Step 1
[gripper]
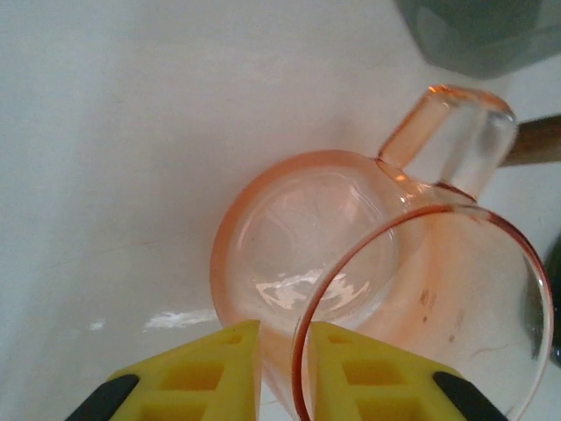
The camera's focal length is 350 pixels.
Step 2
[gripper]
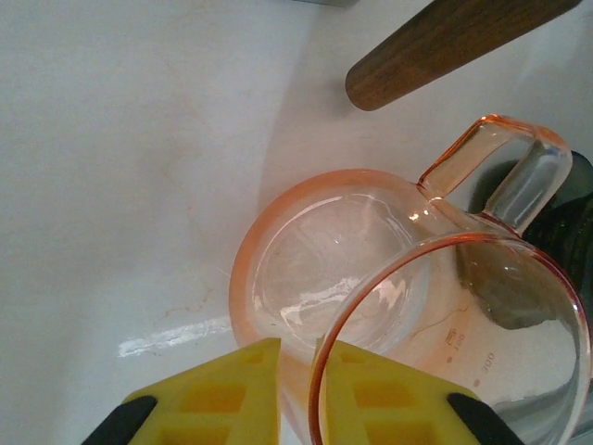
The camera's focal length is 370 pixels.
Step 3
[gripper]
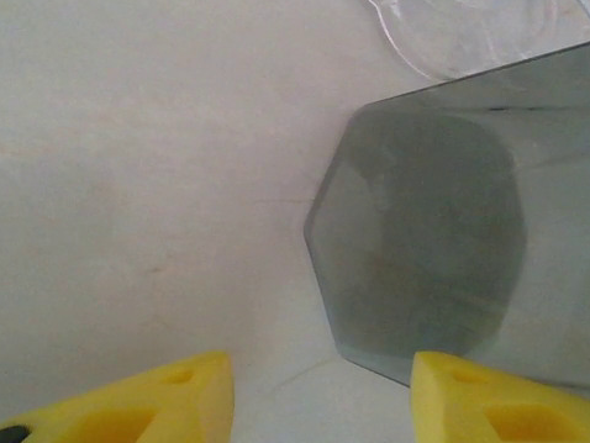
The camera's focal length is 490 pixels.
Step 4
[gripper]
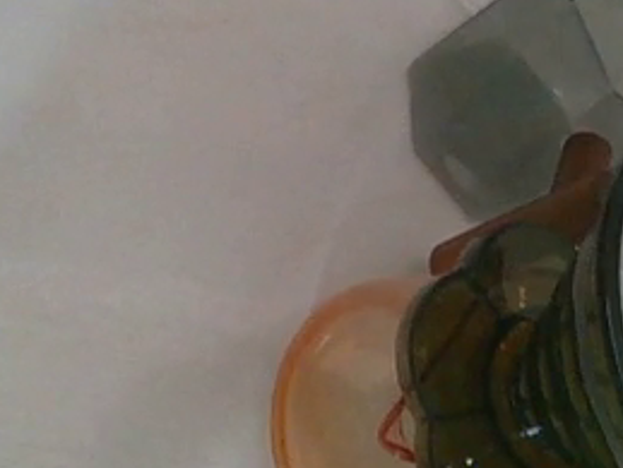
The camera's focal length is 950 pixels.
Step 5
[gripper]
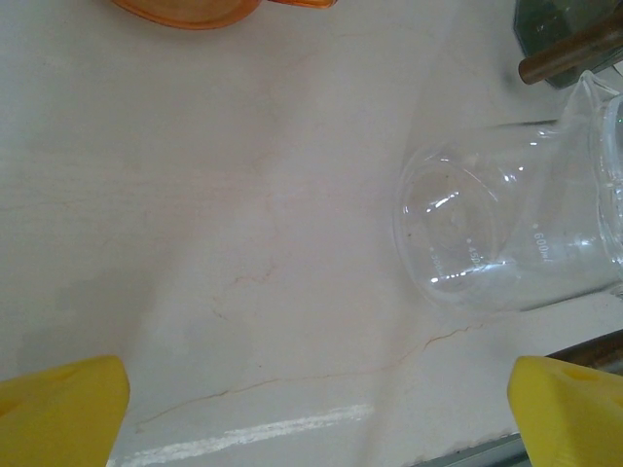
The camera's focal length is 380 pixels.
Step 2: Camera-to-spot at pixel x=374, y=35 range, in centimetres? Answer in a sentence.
The distance from the camera to the spot at pixel x=374, y=35 is 16.0 cm.

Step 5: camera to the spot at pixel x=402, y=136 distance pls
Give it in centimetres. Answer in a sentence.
Looking through the camera, the spot at pixel x=402, y=136 is about 23.8 cm away.

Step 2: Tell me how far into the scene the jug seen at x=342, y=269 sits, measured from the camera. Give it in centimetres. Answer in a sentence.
The camera is separated from the jug seen at x=342, y=269 by 16.7 cm.

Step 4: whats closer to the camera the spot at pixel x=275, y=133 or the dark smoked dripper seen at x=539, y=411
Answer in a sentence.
In the depth comparison of the spot at pixel x=275, y=133 and the dark smoked dripper seen at x=539, y=411, the closer one is the dark smoked dripper seen at x=539, y=411.

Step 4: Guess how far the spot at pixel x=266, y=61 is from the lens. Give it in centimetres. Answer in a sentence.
The spot at pixel x=266, y=61 sits 35.1 cm from the camera.

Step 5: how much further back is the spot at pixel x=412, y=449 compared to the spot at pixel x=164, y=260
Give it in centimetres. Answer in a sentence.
Depth-wise, the spot at pixel x=412, y=449 exceeds the spot at pixel x=164, y=260 by 4.5 cm.

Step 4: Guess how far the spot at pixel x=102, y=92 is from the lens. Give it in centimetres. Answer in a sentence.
The spot at pixel x=102, y=92 appears at a camera distance of 31.7 cm.

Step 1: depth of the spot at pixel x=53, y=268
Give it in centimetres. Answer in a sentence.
The z-distance from the camera to the spot at pixel x=53, y=268 is 14.0 cm.

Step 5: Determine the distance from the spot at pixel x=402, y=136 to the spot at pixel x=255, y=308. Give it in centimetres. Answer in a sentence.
The spot at pixel x=402, y=136 and the spot at pixel x=255, y=308 are 13.9 cm apart.

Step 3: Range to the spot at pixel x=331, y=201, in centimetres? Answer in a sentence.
Looking through the camera, the spot at pixel x=331, y=201 is about 13.3 cm away.

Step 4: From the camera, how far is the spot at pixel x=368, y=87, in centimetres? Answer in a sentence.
The spot at pixel x=368, y=87 has a depth from the camera of 37.0 cm.

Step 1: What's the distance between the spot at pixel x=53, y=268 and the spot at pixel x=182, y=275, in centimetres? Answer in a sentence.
The spot at pixel x=53, y=268 and the spot at pixel x=182, y=275 sit about 5.2 cm from each other.

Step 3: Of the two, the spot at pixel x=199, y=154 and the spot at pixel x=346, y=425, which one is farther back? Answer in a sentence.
Out of the spot at pixel x=199, y=154 and the spot at pixel x=346, y=425, the one further from the camera is the spot at pixel x=346, y=425.

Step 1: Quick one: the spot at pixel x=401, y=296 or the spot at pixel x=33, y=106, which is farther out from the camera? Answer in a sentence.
Of the spot at pixel x=33, y=106 and the spot at pixel x=401, y=296, the one with the larger depth is the spot at pixel x=401, y=296.

